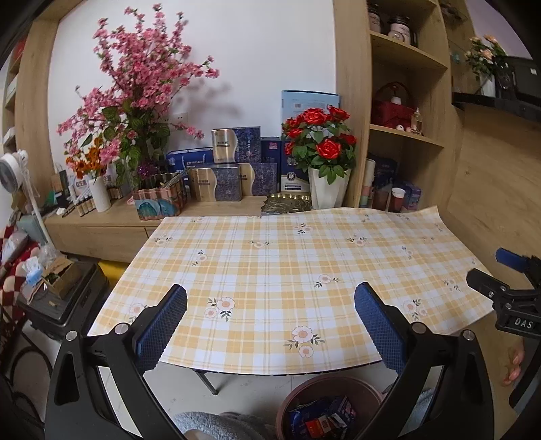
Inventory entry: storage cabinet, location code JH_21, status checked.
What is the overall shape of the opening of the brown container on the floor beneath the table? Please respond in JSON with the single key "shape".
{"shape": "round"}
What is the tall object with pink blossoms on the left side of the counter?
It is an arrangement of pink flowers on branches.
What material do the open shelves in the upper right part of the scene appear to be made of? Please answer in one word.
Wood
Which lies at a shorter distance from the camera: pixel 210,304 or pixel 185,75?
pixel 210,304
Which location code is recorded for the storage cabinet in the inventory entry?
Location code JH_21
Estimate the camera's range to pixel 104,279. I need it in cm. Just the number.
84.4
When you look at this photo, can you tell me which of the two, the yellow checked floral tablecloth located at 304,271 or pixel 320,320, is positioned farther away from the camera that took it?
yellow checked floral tablecloth located at 304,271
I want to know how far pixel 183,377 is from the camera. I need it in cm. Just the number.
62.3
